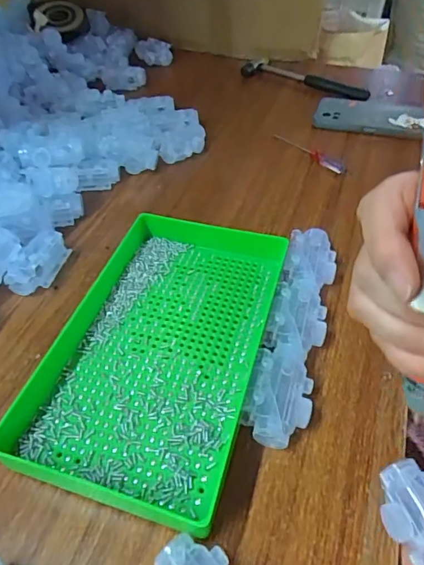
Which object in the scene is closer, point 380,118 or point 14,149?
point 14,149

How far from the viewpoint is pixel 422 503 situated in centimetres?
26.5

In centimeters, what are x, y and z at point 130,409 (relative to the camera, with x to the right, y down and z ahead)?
(-5.9, 9.1, 32.3)

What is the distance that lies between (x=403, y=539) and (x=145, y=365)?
19.9cm

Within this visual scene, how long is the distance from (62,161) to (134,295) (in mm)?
204

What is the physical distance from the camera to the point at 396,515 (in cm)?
26.8

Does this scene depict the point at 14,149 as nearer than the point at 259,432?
No

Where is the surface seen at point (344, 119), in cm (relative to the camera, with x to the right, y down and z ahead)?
(18.2, -22.3, 60.4)

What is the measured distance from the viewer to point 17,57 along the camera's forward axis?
64.3 centimetres

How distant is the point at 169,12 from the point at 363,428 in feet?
2.871

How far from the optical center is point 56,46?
2.261 feet

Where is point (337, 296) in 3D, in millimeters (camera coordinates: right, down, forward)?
(111, 12, 400)

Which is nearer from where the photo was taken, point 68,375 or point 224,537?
point 224,537

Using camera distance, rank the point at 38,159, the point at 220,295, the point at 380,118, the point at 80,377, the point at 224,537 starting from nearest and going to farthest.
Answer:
the point at 224,537, the point at 80,377, the point at 220,295, the point at 38,159, the point at 380,118

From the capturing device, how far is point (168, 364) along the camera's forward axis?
1.141 feet

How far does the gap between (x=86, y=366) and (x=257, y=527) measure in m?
0.166

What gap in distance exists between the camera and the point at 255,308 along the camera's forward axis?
382 millimetres

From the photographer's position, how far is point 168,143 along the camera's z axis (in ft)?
1.783

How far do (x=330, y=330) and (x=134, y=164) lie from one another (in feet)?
0.999

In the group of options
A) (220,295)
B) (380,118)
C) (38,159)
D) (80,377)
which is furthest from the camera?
(380,118)

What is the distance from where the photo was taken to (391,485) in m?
0.276

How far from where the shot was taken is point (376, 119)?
593mm

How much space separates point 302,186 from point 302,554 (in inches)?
14.68
